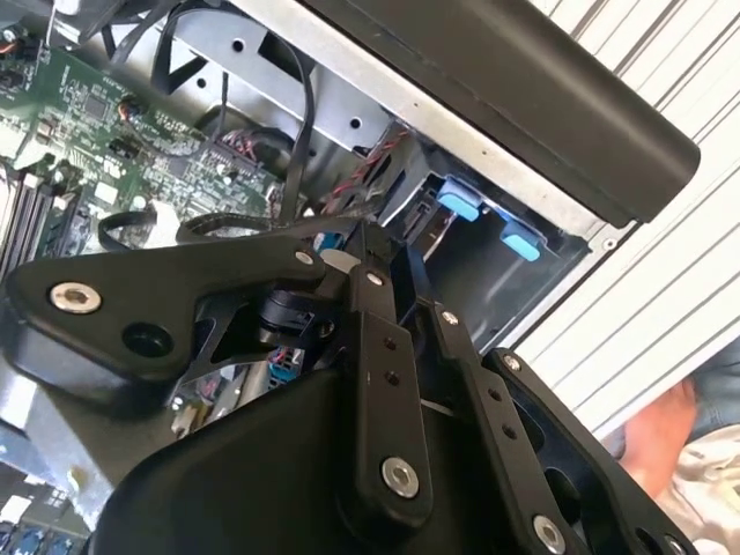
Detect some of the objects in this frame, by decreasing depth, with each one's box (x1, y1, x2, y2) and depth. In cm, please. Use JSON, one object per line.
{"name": "green circuit board", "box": [0, 50, 276, 221], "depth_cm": 28.7}
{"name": "black flat cable", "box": [275, 36, 316, 225], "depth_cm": 22.4}
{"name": "black flat cable", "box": [150, 0, 221, 95], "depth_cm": 21.8}
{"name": "blue plastic latch", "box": [501, 221, 541, 262], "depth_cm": 17.7}
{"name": "black flat cable", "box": [101, 24, 117, 60], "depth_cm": 17.3}
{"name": "blue plastic latch", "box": [437, 179, 481, 222], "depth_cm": 16.9}
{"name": "black flat cable", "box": [111, 0, 182, 65], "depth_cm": 15.5}

